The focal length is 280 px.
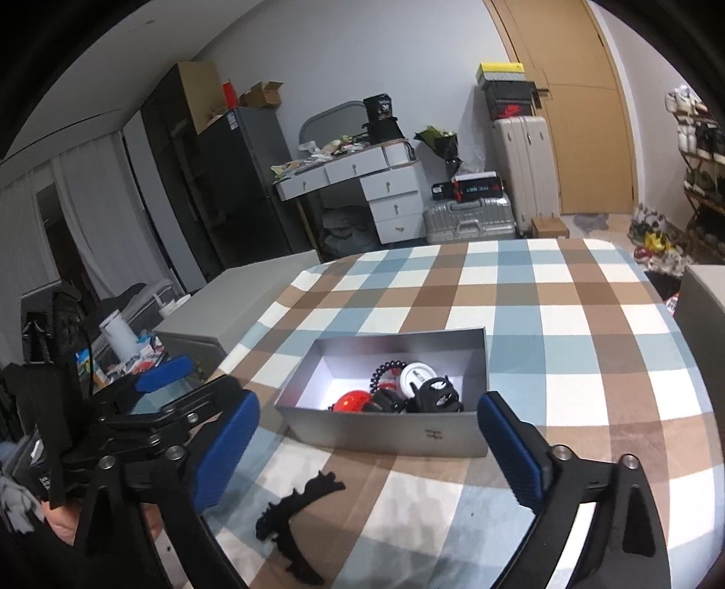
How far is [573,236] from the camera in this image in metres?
1.350

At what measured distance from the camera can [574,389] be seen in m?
0.211

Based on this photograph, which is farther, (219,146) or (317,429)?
(219,146)

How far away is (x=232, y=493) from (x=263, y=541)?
7.2 centimetres

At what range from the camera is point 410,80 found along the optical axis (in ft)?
4.726

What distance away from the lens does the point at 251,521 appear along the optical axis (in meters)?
0.191

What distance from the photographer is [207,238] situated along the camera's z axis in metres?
2.263

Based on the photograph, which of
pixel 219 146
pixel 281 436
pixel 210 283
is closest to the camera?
pixel 281 436

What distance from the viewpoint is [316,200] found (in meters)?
2.085

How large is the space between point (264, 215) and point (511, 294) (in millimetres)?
1940

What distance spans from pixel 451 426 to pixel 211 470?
161mm

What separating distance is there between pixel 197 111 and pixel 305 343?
2486 mm

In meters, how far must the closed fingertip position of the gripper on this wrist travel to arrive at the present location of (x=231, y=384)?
0.085

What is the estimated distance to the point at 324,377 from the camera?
1.029ft

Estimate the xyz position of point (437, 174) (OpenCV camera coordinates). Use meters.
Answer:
(0.475, -0.996, 1.765)

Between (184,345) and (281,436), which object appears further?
(184,345)

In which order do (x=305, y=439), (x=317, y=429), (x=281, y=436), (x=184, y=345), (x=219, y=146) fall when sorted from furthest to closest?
(x=219, y=146)
(x=184, y=345)
(x=281, y=436)
(x=305, y=439)
(x=317, y=429)

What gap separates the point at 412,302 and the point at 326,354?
181mm

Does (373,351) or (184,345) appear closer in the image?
(373,351)

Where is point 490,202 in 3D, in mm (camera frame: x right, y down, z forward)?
(590, -550, 1206)

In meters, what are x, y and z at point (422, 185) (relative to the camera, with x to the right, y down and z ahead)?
(0.323, -0.798, 1.584)

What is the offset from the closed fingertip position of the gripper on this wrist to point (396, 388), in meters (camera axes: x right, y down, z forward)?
(0.025, 0.037, 0.142)

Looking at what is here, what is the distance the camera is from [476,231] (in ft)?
4.280

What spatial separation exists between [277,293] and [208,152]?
6.434 feet

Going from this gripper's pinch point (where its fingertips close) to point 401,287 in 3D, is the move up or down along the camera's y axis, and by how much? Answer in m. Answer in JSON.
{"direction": "up", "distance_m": 0.085}

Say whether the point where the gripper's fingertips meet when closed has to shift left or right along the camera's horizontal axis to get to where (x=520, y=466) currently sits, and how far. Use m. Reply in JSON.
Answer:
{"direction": "right", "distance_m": 0.046}

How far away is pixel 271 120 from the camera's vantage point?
177.2cm
